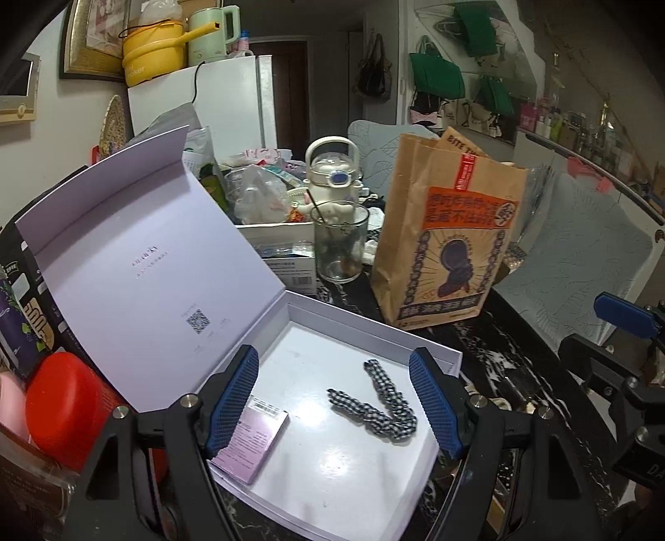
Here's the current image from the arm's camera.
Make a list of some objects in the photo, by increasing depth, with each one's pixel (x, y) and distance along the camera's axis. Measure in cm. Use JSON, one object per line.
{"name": "white open box", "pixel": [161, 290], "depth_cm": 20.9}
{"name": "black white checkered fabric", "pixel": [402, 424], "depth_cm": 21.6}
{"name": "pink small box", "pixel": [259, 423], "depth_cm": 22.0}
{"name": "brown paper bag", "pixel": [451, 208], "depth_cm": 22.1}
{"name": "clear glass cup", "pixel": [341, 227], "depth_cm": 38.7}
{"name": "white kettle", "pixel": [330, 176], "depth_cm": 39.0}
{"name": "white refrigerator", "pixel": [234, 97], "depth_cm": 63.8}
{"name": "gray covered chair", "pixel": [378, 144], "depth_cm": 69.5}
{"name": "green bag", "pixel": [495, 97], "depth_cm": 138.8}

